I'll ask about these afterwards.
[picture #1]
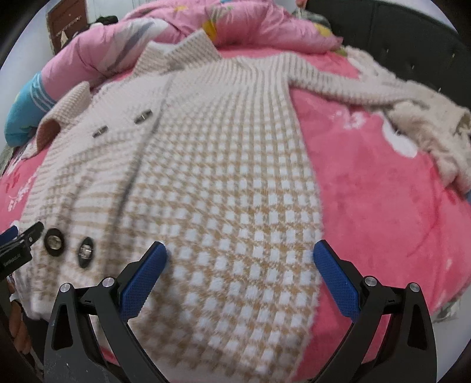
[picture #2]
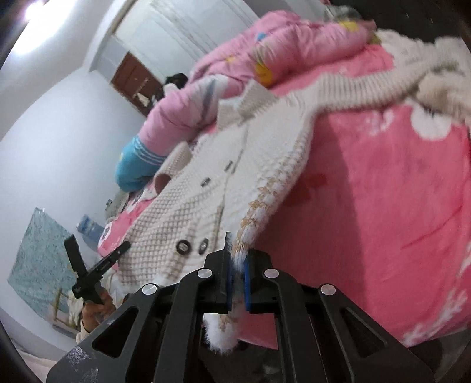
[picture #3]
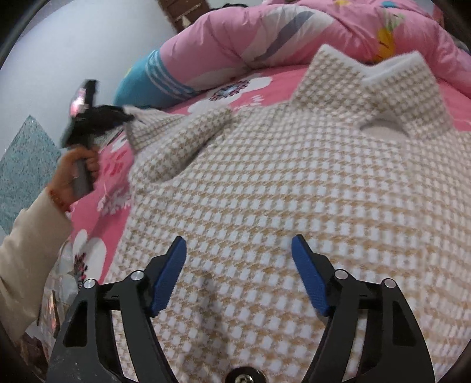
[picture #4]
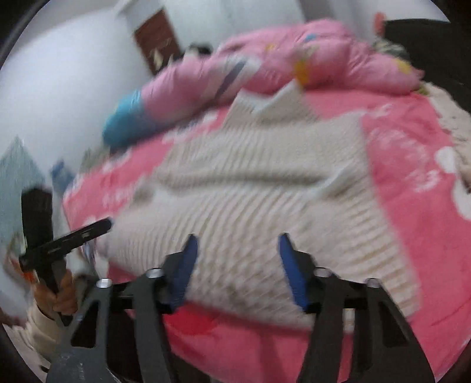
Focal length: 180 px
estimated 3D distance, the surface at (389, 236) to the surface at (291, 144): 7.9 inches.
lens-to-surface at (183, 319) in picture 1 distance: 3.3 inches.
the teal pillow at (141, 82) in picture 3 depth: 17.9 inches.
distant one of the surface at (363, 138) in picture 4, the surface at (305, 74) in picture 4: The surface at (305, 74) in picture 4.
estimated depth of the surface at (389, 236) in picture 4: 5.6 inches.
